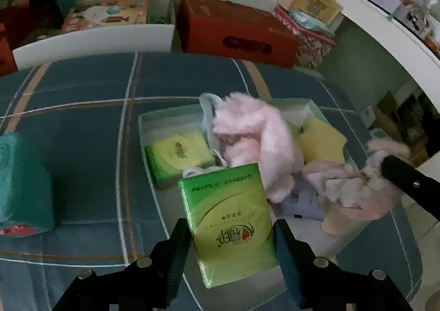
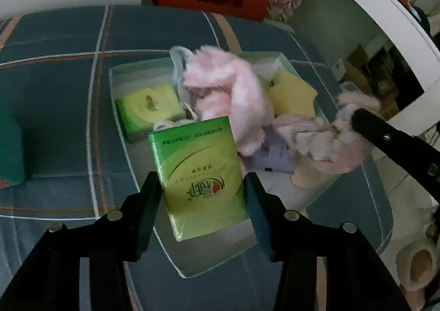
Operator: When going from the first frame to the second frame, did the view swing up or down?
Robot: down
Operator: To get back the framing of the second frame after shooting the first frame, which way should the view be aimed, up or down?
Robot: down
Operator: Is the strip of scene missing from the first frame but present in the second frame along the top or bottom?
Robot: bottom
